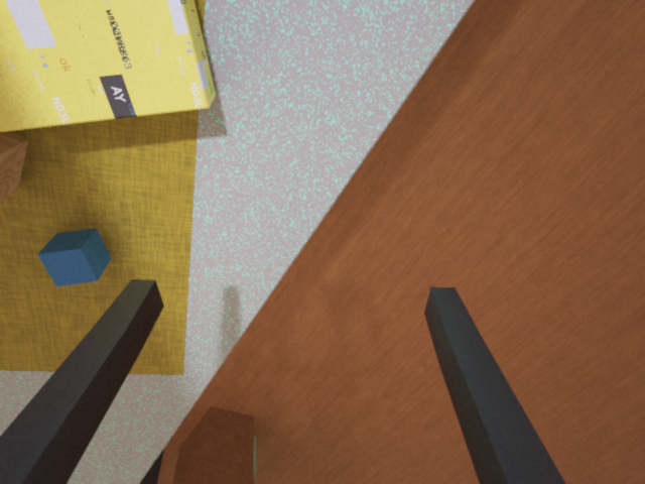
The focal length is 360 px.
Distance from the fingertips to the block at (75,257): 0.16 m.
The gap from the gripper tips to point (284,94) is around 0.13 m.
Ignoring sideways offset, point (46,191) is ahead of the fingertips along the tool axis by 0.10 m.
